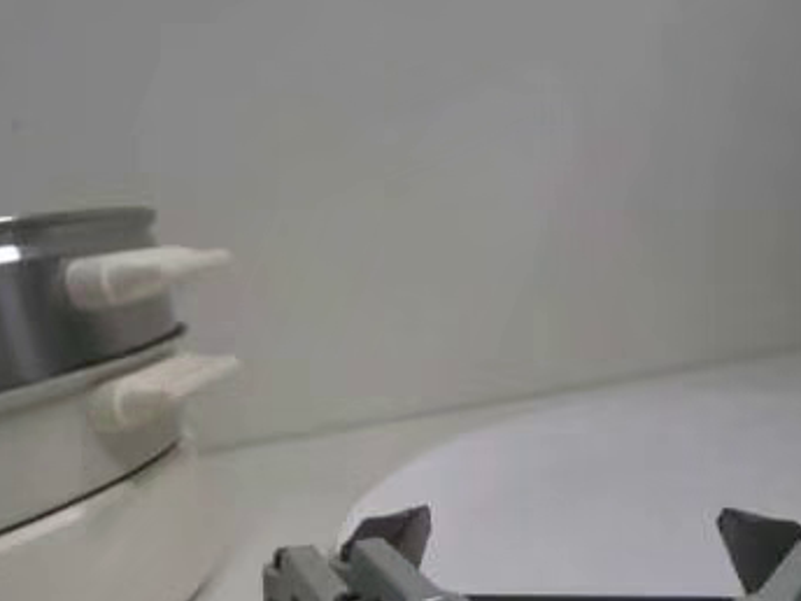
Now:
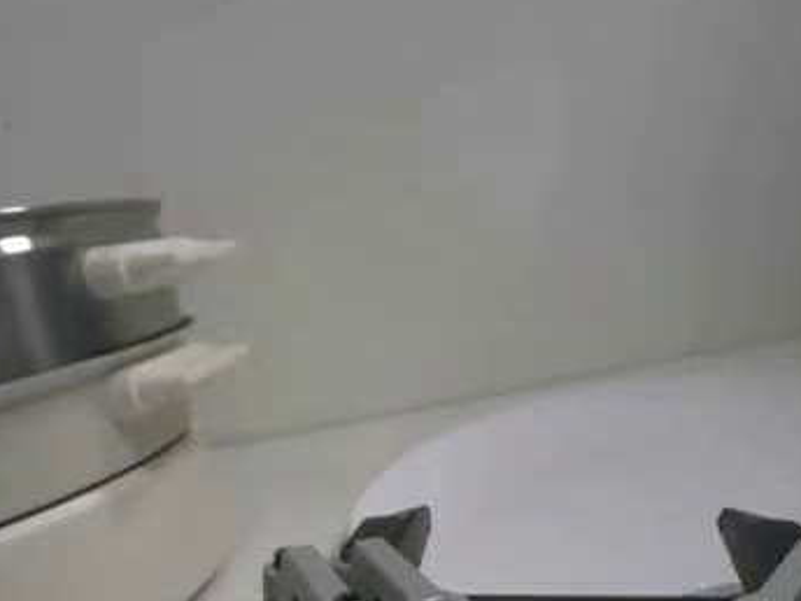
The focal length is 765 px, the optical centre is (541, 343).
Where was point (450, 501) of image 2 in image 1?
[448, 509]
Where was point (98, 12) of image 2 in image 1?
[107, 12]
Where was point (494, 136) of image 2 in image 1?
[504, 140]
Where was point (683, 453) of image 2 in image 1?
[686, 471]
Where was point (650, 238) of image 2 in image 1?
[662, 246]
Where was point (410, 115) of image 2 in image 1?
[419, 118]
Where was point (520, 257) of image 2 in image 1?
[528, 263]
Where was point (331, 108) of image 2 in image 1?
[339, 110]
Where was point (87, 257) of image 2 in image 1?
[69, 269]
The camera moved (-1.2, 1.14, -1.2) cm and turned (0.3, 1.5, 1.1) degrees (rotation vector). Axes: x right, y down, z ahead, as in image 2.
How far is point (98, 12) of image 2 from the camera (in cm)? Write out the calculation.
Match in image 1: (107, 12)
Lens distortion: small
With the camera's turn undone = (107, 12) rotated by (-0.3, -1.5, -1.1) degrees = (75, 20)
Parallax in x = 75 − 98 = -23 px
Pixels from centre = 75 − 541 = -466 px
Depth = (focal length × move right − pixels from centre × move ahead) ÷ parallax = (765 × (-1.2) − (-466) × (-1.2)) ÷ (-23) = (-918 − 559.2) ÷ (-23) = -1477.2 ÷ (-23) = 64.2 cm
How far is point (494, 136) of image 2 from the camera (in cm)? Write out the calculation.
Match in image 1: (504, 140)
Lens distortion: small
With the camera's turn undone = (504, 140) rotated by (-0.3, -1.5, -1.1) degrees = (480, 145)
Parallax in x = 480 − 494 = -14 px
Pixels from centre = 480 − 541 = -61 px
Depth = (focal length × move right − pixels from centre × move ahead) ÷ parallax = (765 × (-1.2) − (-61) × (-1.2)) ÷ (-14) = (-918 − 73.2) ÷ (-14) = -991.2 ÷ (-14) = 70.8 cm
